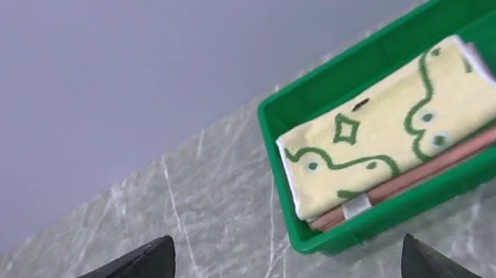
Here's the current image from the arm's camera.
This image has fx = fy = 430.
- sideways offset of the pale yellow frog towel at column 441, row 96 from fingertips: right by 15 cm
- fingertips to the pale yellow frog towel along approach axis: 29 cm
